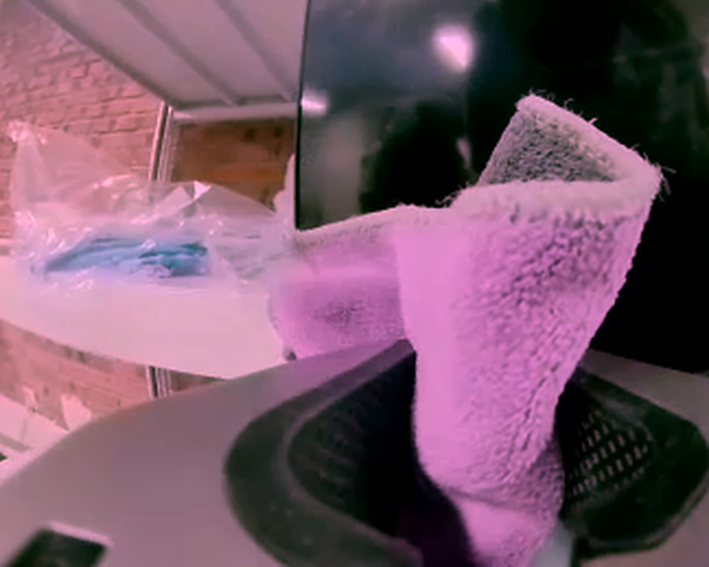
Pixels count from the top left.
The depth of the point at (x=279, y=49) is 552 mm.
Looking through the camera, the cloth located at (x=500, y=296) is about 54 mm away.
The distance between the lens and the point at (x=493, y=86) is 94 mm.
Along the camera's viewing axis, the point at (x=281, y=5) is 417 mm out.
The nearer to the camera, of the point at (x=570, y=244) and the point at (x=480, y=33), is the point at (x=570, y=244).
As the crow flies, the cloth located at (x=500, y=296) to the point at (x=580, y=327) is 19 mm.
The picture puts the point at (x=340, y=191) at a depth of 124 mm.
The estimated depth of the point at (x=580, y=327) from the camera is 54 mm.
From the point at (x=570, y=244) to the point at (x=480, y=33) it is 98 mm.
